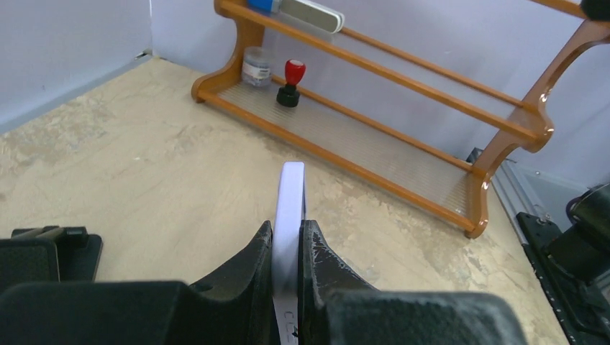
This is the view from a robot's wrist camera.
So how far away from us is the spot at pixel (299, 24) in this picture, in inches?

19.9 in

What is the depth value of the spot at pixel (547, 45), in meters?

0.534 m

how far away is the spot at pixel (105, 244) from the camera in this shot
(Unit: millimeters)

292 mm

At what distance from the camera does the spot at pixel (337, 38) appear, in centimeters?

51.4 cm

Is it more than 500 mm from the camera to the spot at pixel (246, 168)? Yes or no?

No

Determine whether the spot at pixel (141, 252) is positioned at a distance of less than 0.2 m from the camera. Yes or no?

No

